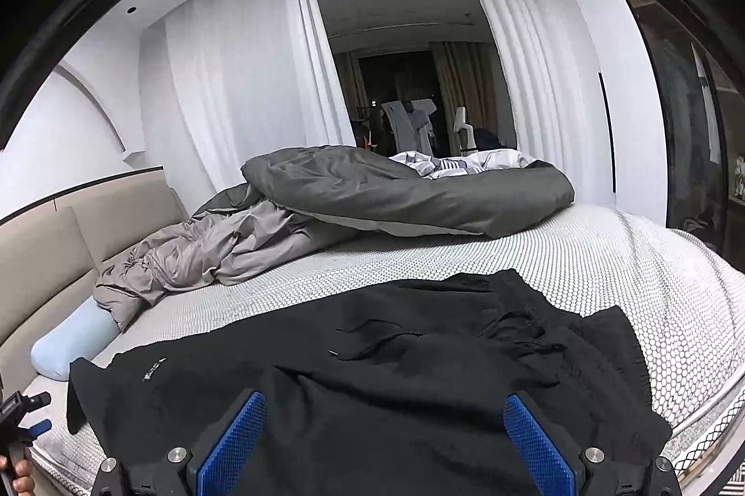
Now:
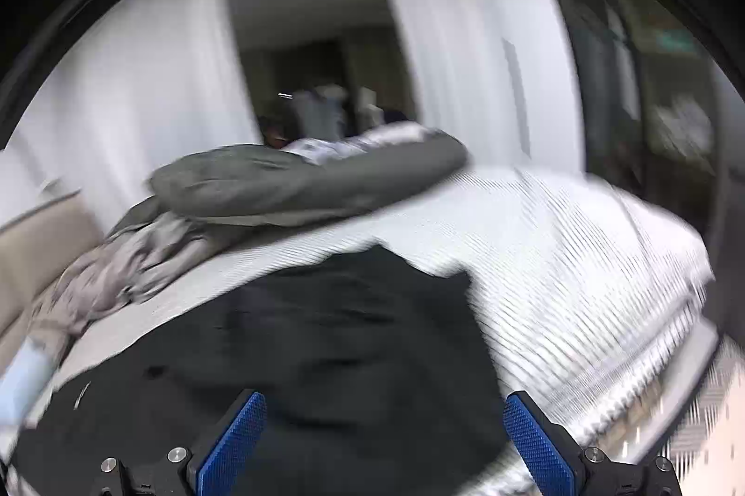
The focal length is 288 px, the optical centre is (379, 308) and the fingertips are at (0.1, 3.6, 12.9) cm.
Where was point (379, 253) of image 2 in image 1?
[514, 280]
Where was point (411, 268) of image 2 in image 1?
[546, 301]
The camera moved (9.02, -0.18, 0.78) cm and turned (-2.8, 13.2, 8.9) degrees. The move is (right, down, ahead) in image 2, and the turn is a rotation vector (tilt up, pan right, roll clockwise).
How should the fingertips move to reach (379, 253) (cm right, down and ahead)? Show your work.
In image 1: (514, 280)
Lens distortion: too large to triangulate
Estimated depth ≈ 36.6 cm
Right of the camera = (x - centre x) · depth / focal length = (379 - 379) · 36.6 / 288 = 0.0 cm
Down from the camera = (y - centre y) · depth / focal length = (253 - 308) · 36.6 / 288 = -7.0 cm
Offset = (right, down, depth) - fingertips = (0.0, -7.0, 36.6) - (0.1, 3.6, 12.9) = (-0.1, -10.6, 23.7) cm
Would closing now pinch that exact spot? no
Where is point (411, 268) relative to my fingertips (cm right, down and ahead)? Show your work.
In image 1: (546, 301)
Lens distortion: too large to triangulate
Estimated depth ≈ 32.2 cm
Right of the camera = (x - centre x) · depth / focal length = (411 - 379) · 32.2 / 288 = 3.6 cm
Down from the camera = (y - centre y) · depth / focal length = (268 - 308) · 32.2 / 288 = -4.5 cm
Offset = (right, down, depth) - fingertips = (3.6, -4.5, 32.2) - (0.1, 3.6, 12.9) = (3.5, -8.1, 19.3) cm
Would closing now pinch that exact spot? no
